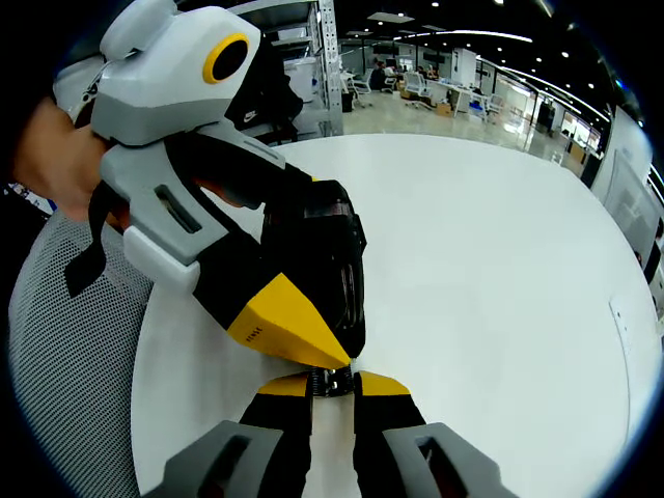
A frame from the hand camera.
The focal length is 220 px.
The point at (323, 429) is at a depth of 0.105 meters.
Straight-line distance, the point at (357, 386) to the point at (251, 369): 0.081 meters.
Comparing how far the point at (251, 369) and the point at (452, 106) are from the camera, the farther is the point at (452, 106).
